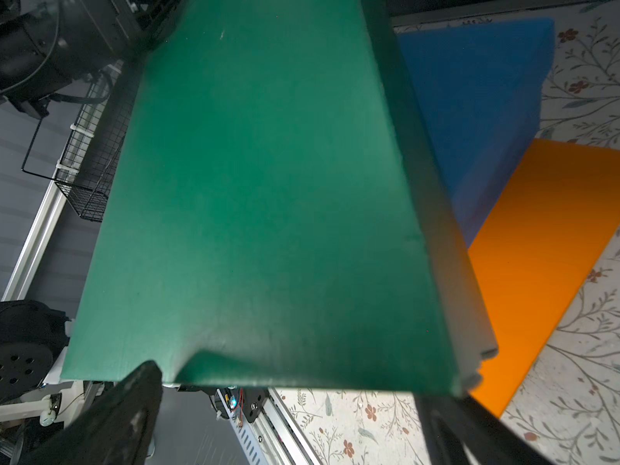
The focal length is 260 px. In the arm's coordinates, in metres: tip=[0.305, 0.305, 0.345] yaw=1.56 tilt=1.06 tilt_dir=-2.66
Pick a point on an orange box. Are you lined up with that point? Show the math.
Orange box: pixel (574, 186)
Spot straight below the gripper: (291, 377)
Error right in the image ≈ 0.129 m
Error up in the image ≈ 0.128 m
Image right, in the arm's axes = (cos(yaw), sin(yaw)) = (cos(1.56), sin(1.56)) = (0.011, 1.000)
Image up, in the arm's axes = (-sin(yaw), cos(yaw)) = (-1.000, 0.011)
Move = error right × image right + error up × image up = 0.129 × (0.011, 1.000) + 0.128 × (-1.000, 0.011) = (-0.127, 0.130) m
Target = tip + move = (0.305, 0.305) + (-0.127, 0.130) = (0.178, 0.435) m
Length of the move = √((-0.127)² + 0.130²) = 0.182 m
Lined up (within 0.02 m)? 0.182 ≥ 0.02, so no
